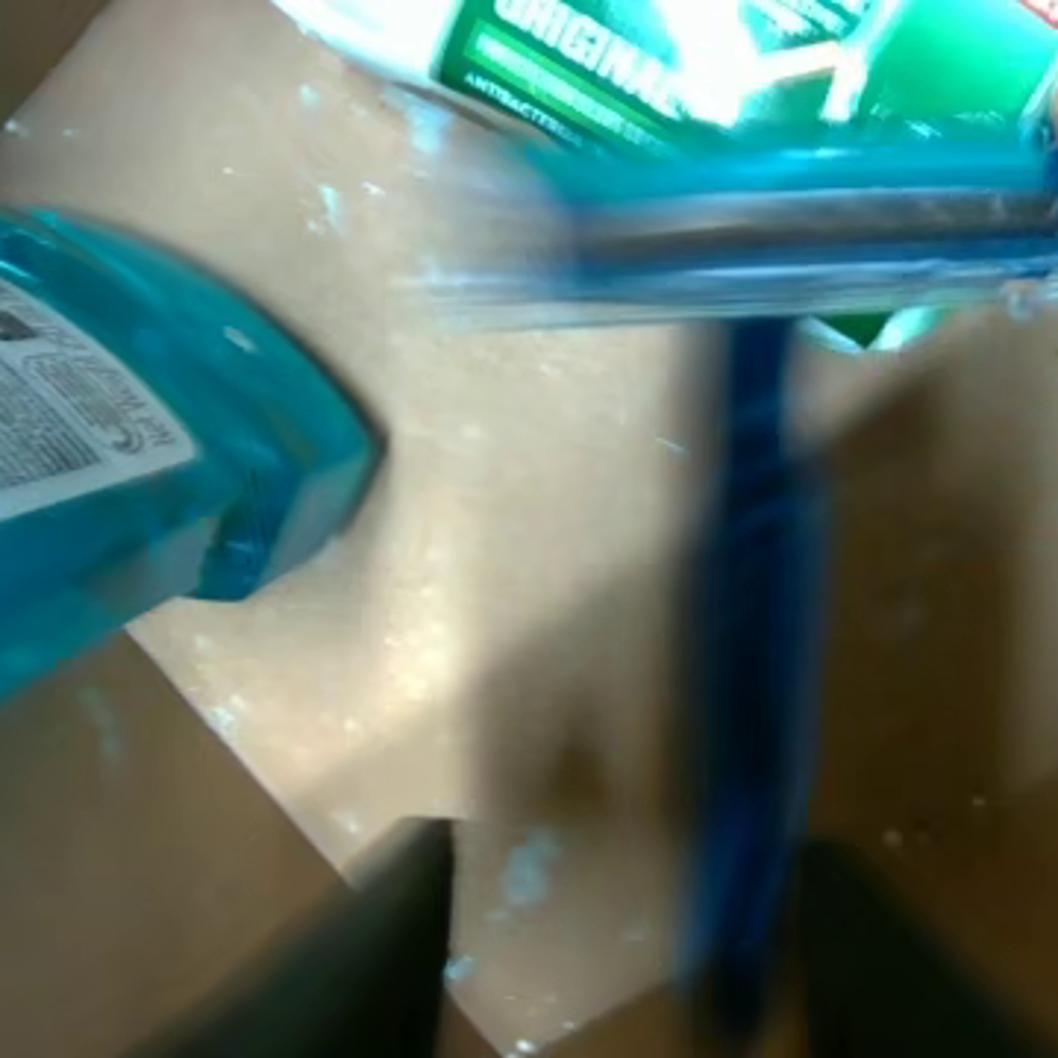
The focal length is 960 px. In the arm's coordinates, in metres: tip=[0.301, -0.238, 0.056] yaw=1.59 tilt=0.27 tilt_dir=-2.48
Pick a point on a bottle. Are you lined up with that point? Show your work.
Bottle: at (16, 439)
Where the gripper would land: (681, 653)
Gap right in the image ≈ -0.063 m
Gap up in the image ≈ 0.040 m
Image right, in the arm's axes = (cos(yaw), sin(yaw)) = (cos(1.59), sin(1.59)) = (-0.019, 1.000)
Image up, in the arm's axes = (-sin(yaw), cos(yaw)) = (-1.000, -0.019)
Move = gap right × image right + gap up × image up = -0.063 × (-0.019, 1.000) + 0.040 × (-1.000, -0.019) = (-0.039, -0.064) m
New position = tip + move = (0.301, -0.238) + (-0.039, -0.064) = (0.262, -0.302) m
Distance to move = √((-0.039)² + (-0.064)²) = 0.075 m
Lined up (within 0.02 m)? 0.075 ≥ 0.02, so no
